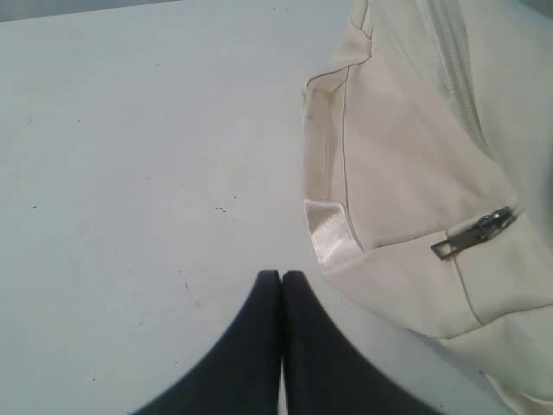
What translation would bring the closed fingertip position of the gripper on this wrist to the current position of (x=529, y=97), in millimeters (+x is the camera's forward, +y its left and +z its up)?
(19, -80, 61)

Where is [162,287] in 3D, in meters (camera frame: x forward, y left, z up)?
(0.291, 0.077, -0.068)

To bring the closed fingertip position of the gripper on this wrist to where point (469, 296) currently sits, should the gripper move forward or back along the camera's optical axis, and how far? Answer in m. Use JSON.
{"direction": "forward", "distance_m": 0.082}

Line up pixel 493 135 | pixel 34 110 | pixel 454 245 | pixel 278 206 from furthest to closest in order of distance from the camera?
pixel 34 110, pixel 278 206, pixel 454 245, pixel 493 135

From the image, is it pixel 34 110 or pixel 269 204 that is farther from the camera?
pixel 34 110

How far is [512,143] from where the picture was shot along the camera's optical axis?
14.8cm

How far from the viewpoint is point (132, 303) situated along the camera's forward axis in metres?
0.28

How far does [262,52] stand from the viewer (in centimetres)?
52.6

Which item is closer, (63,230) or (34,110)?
(63,230)

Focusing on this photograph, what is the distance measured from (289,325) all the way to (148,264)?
0.24m

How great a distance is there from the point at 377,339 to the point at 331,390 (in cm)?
20.0

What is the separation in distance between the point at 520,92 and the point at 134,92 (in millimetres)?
422

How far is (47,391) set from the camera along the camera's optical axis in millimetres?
246

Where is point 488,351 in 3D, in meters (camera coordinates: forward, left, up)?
(0.193, -0.096, -0.073)

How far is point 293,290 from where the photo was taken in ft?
0.33

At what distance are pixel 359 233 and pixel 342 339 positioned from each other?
177mm

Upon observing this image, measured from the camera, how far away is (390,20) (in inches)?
7.89

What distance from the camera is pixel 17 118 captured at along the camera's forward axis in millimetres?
463

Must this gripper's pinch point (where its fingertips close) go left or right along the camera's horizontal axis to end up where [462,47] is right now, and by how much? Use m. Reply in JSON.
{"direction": "right", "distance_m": 0.067}

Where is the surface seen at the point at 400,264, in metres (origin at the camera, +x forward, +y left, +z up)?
(0.231, -0.068, -0.042)

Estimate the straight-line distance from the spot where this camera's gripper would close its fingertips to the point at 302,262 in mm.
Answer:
177

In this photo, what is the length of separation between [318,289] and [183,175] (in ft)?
0.54

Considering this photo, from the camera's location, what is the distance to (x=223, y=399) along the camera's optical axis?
2.45 inches

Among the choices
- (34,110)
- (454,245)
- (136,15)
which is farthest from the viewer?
(136,15)

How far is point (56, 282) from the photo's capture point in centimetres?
30.2

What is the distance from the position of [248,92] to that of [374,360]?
0.31 meters

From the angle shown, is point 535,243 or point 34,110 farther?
point 34,110
